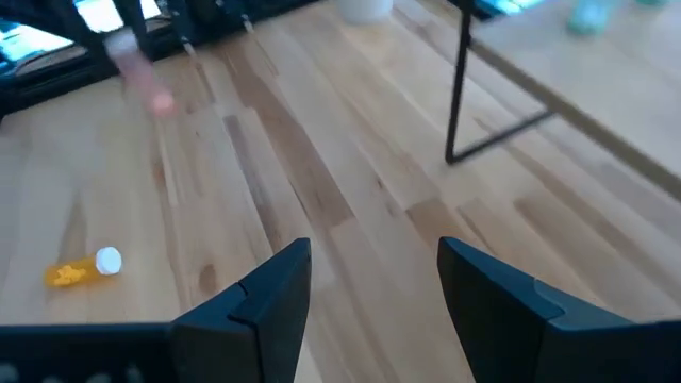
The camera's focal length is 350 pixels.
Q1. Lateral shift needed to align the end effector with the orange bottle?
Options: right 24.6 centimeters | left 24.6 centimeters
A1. left 24.6 centimeters

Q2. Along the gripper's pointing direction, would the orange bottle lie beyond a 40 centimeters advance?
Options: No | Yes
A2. No

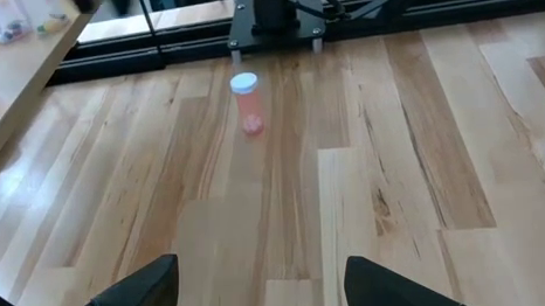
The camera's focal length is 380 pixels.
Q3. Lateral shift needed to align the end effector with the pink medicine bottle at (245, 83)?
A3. Left 0.2 centimeters

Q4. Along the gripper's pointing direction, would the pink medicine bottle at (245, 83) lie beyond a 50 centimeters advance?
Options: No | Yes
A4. No

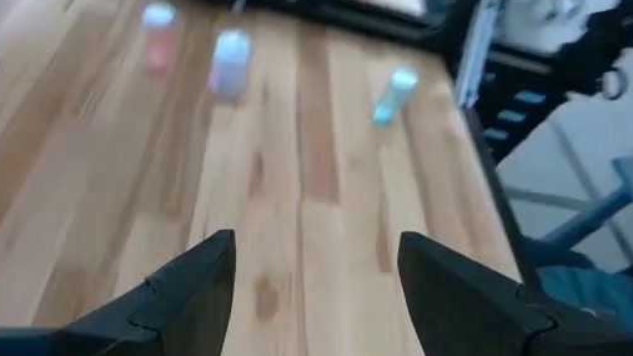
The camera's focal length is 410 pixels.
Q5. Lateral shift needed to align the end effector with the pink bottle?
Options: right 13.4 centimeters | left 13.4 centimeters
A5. left 13.4 centimeters

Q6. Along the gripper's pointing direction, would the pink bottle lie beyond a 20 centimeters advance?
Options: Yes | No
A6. Yes

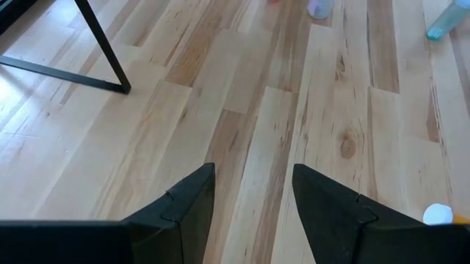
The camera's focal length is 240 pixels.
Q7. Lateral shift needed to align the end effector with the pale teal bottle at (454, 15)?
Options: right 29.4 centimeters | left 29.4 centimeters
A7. right 29.4 centimeters

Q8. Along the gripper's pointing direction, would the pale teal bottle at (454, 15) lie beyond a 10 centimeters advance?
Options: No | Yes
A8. Yes

